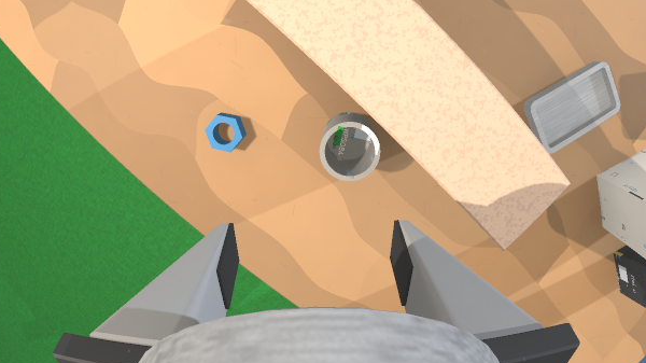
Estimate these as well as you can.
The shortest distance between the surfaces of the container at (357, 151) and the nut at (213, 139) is 5.8 centimeters.
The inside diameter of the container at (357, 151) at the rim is 3.2 centimeters.
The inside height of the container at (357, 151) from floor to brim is 4.2 centimeters.
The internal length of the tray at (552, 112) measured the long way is 7.7 centimeters.
